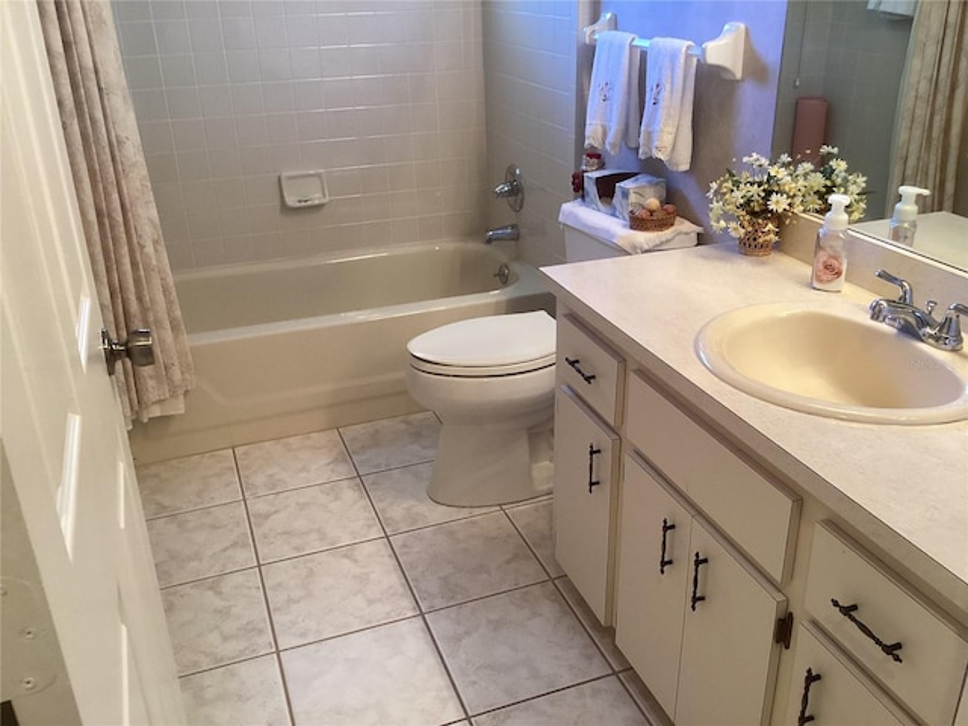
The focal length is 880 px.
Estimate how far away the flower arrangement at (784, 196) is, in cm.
188.9
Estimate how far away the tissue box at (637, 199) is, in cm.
231.6
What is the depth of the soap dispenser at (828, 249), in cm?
170.3
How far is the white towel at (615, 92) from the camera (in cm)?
234.6
